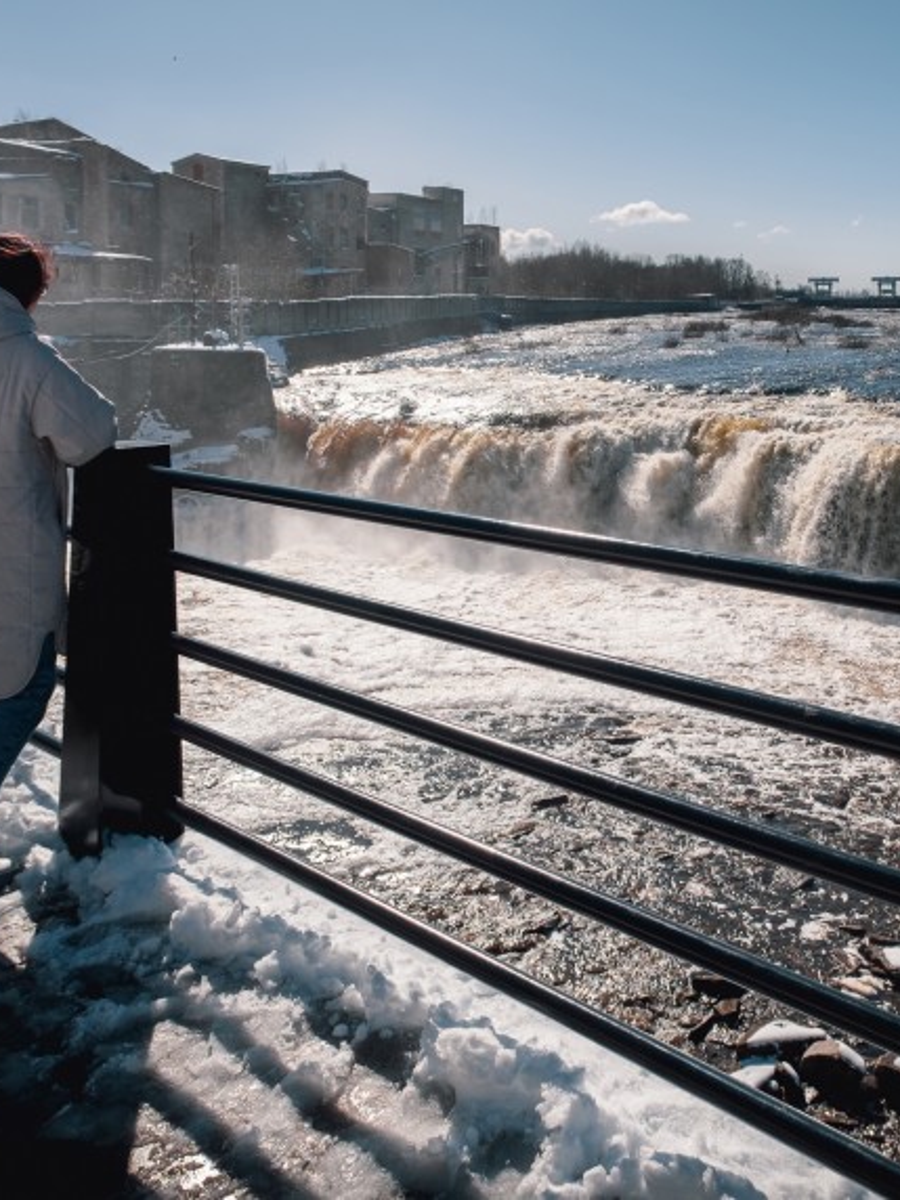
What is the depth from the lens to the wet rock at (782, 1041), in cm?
454.7
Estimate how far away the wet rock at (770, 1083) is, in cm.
418.8
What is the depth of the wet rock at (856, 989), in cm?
557.0
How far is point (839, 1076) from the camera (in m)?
4.23
